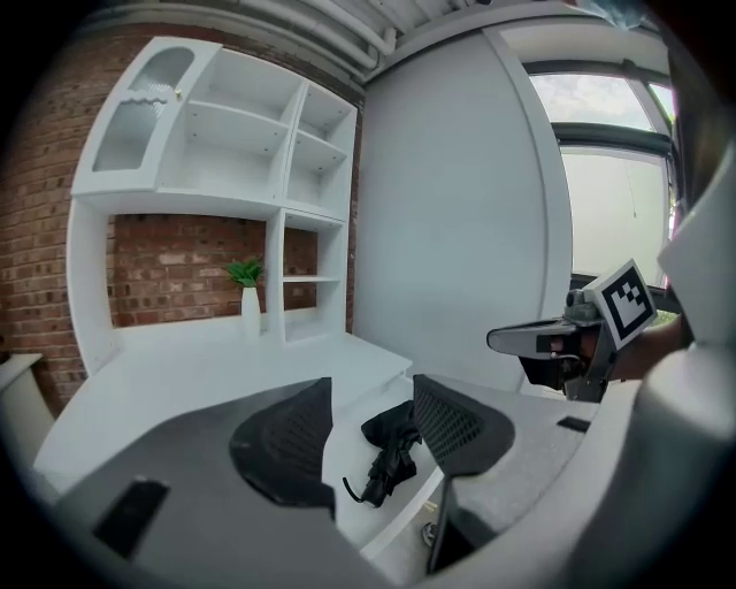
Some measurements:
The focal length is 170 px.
Q: What's the depth of the spot at column 326, row 357 in this frame?
A: 0.570 m
Q: Along the viewing direction, how far away is the spot at column 222, row 197?
A: 0.394 m
Q: Out of the spot at column 312, row 177 and the spot at column 270, row 206, which one is the farther away?
A: the spot at column 312, row 177
